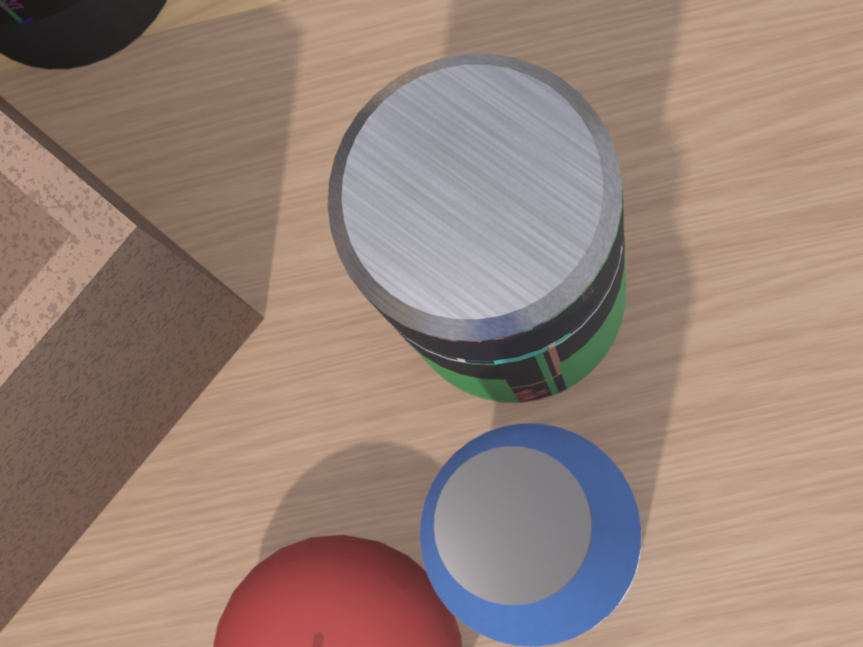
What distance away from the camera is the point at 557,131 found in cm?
33.1

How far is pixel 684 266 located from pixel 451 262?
5.35 inches

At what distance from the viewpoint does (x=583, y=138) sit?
0.330 meters

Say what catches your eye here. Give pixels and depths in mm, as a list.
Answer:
- can [485,223]: 329 mm

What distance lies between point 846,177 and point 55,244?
24.2 centimetres

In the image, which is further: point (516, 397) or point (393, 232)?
point (516, 397)

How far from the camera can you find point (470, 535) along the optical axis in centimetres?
28.7

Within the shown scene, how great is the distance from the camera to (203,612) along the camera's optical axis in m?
0.446

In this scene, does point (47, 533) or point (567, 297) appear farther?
point (47, 533)

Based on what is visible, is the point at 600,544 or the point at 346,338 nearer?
the point at 600,544

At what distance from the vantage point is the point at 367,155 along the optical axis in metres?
0.336

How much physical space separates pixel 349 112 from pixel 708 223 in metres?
0.116

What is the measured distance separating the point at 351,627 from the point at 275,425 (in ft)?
0.300

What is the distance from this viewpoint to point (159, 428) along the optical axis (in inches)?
17.64

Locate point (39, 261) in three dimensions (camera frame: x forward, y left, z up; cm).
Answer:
(46.9, 12.2, 1.9)

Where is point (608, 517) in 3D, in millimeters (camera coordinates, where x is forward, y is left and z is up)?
(313, -37, -40)

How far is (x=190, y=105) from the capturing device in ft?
1.557

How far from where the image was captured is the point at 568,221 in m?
0.327
